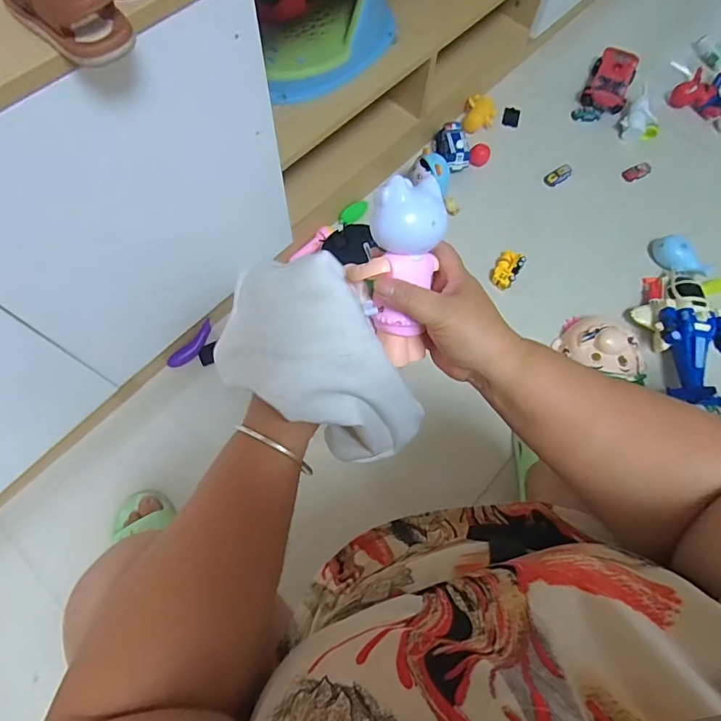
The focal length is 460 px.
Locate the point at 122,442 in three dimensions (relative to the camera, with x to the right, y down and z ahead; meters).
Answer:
(-0.427, 0.146, 0.820)

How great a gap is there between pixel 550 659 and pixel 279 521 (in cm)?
18.1

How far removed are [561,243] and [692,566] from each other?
1.02 metres

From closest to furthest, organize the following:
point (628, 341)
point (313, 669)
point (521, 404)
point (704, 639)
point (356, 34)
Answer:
point (704, 639)
point (313, 669)
point (521, 404)
point (356, 34)
point (628, 341)

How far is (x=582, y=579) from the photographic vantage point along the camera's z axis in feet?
0.87

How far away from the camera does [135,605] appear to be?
0.939 feet

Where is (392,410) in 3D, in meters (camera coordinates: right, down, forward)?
(0.025, 0.038, 0.349)

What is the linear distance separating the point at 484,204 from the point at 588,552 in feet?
3.73

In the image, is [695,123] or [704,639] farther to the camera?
[695,123]

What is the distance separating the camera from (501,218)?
4.095 feet

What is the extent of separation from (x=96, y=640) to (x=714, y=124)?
1.62m

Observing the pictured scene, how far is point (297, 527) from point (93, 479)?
368 millimetres

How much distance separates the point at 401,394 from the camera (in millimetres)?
352

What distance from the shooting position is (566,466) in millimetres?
339

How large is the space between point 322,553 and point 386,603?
1.903 feet

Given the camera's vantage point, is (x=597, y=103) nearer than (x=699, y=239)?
Yes

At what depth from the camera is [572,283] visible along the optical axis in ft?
3.87

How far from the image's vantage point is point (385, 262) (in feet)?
1.12

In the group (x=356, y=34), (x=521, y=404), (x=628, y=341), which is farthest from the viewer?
(x=628, y=341)

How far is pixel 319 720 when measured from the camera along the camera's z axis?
0.22 meters

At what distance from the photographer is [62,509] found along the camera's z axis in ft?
2.58

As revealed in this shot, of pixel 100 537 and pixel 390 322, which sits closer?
pixel 390 322

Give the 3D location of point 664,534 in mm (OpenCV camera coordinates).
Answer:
(214, 123, 323)
